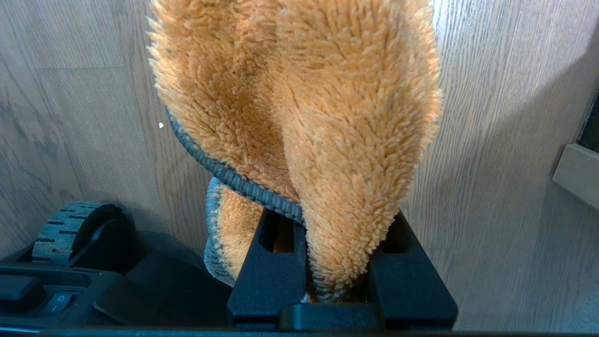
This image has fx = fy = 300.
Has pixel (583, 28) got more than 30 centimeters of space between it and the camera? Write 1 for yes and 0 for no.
1
